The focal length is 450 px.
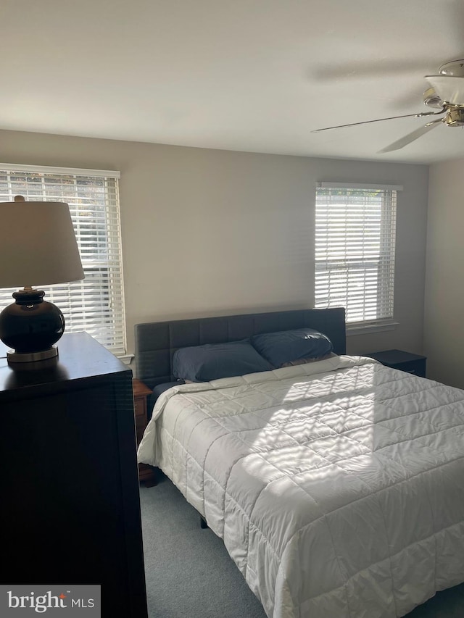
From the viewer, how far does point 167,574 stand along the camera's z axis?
2.24 m

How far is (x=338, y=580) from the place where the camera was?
1621mm

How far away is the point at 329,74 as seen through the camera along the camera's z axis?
208 cm

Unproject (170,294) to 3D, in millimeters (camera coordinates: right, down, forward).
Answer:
(-487, -115, 3570)

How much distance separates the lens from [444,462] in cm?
200

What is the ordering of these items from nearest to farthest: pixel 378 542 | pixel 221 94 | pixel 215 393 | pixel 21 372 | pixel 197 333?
pixel 21 372
pixel 378 542
pixel 221 94
pixel 215 393
pixel 197 333

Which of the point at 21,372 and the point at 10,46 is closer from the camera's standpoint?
the point at 21,372

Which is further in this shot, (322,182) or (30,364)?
(322,182)

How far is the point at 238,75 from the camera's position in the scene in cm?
207

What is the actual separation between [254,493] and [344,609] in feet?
1.67

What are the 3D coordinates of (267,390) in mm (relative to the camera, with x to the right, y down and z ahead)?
(235, 544, 3006)

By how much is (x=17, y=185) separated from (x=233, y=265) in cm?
171

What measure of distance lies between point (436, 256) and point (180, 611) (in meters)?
4.09

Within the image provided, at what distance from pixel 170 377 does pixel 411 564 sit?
2164 mm

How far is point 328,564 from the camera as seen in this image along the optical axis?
5.33 ft

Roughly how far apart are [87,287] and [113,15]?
2048 mm

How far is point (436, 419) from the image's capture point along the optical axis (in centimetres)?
248

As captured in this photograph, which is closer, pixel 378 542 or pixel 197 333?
pixel 378 542

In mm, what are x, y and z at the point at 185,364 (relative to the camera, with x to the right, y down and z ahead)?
(-334, 406, 3262)

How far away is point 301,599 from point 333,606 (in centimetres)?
13

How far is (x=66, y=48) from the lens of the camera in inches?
69.6

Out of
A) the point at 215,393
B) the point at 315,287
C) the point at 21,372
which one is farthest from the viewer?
the point at 315,287

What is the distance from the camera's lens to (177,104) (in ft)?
8.11
